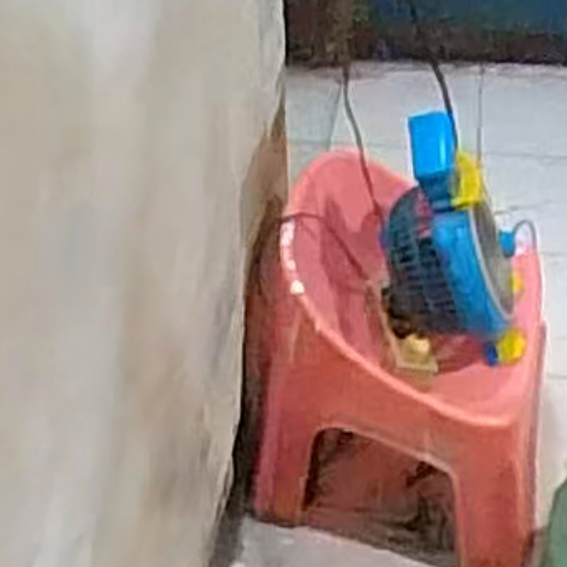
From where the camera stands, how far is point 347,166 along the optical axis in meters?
1.579

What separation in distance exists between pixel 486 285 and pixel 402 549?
1.299ft

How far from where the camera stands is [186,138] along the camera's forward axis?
4.216ft

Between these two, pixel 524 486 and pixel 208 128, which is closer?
pixel 208 128

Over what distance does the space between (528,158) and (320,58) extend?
1.402 ft

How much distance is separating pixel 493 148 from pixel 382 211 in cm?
57.3

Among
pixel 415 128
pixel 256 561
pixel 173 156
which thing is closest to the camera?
pixel 173 156

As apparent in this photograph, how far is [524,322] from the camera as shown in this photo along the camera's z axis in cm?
154.9

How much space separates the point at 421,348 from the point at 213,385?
285 millimetres

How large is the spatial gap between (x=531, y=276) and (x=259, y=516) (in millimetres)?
487

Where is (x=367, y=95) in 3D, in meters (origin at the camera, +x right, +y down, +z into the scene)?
(0.161, -0.363, 2.260)

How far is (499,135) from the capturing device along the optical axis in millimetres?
2141

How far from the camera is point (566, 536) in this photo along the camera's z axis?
4.689 ft

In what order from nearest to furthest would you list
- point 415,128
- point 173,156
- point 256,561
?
point 173,156
point 415,128
point 256,561

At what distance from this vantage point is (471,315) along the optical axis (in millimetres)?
1510

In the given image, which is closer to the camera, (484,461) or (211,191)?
(211,191)

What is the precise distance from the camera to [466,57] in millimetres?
2397

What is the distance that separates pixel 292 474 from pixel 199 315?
0.389 meters

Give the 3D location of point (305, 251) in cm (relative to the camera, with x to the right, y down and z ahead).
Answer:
(2.9, -4.4, 157.8)

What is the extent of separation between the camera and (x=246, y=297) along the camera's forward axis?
145.5 cm

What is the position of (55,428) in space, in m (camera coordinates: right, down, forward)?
(-0.149, 0.094, 0.771)

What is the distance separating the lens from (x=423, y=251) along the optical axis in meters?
1.476
